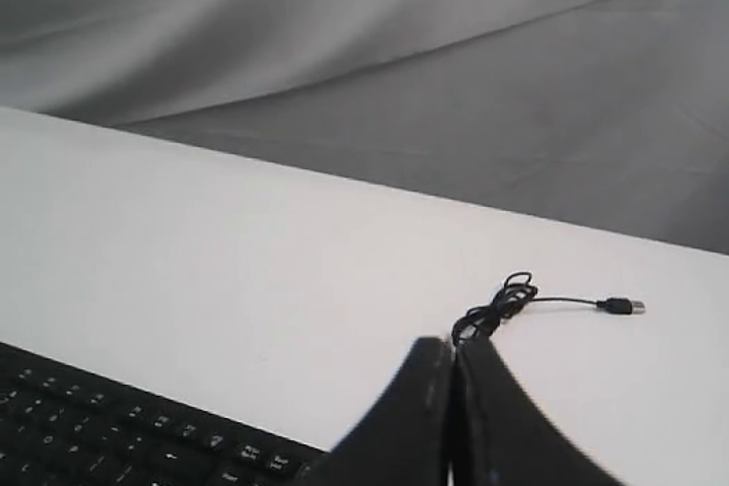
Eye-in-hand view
In the tool frame, the keyboard located at (115, 472)'s up/down displacement from the approach line is 18 centimeters down.
The horizontal offset in the image from the tool tip to the keyboard located at (115, 472) is 18 centimeters to the left.
In the gripper's forward direction, the gap from the tips to the keyboard located at (115, 472) measures 21 centimeters.
